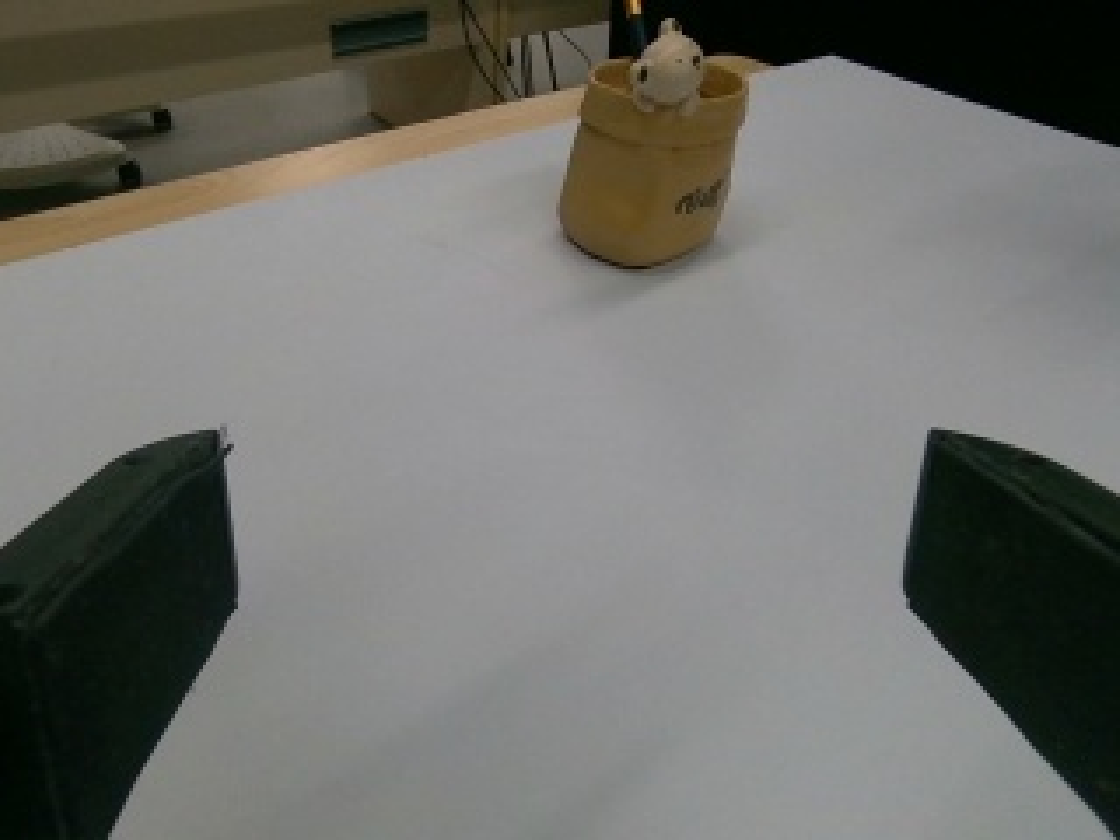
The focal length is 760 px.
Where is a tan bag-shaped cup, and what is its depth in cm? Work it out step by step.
Location: (645, 183)
Opposite edges: (575, 142), (730, 173)
Span in pixels = sqrt((730 - 575)^2 + (173 - 142)^2) = 158 px
True span ≈ 7.3 cm
Depth = focal length * true span / span in pixels = 760 * 7.3 / 158 = 35.1 cm
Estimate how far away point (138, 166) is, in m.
1.79
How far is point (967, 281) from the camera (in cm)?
36.4
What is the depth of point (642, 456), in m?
0.27
